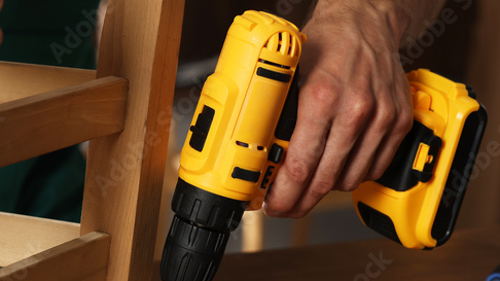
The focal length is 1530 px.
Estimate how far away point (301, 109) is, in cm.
97.6
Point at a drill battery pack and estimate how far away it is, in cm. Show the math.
Pixel: (427, 166)
Edges: (398, 242), (458, 83)
Size in pixels = √((458 - 398)² + (242 - 83)²) = 170 px
True size ≈ 11.3 cm
Distance from the camera = focal length × true size / size in pixels = 1530 × 11.3 / 170 = 101.7 cm
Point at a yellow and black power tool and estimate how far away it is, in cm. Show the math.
Pixel: (262, 141)
Edges: (179, 169), (481, 135)
Size in pixels = √((481 - 179)² + (169 - 135)²) = 304 px
True size ≈ 19.5 cm
Distance from the camera = focal length × true size / size in pixels = 1530 × 19.5 / 304 = 98.1 cm
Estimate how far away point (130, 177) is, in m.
0.99
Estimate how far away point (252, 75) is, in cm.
94.1
